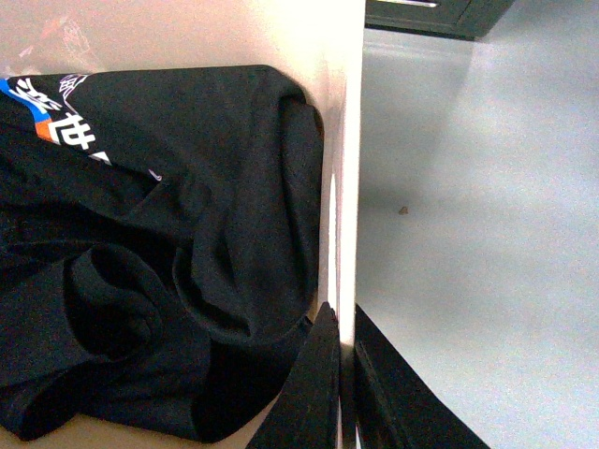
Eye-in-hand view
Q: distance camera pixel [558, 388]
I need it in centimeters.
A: 33.7 cm
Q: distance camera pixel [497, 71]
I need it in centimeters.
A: 34.8 cm
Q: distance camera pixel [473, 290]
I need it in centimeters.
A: 34.4 cm
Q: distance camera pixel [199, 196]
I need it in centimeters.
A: 26.4 cm
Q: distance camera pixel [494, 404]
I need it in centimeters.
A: 33.9 cm
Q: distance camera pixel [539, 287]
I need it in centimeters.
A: 34.1 cm
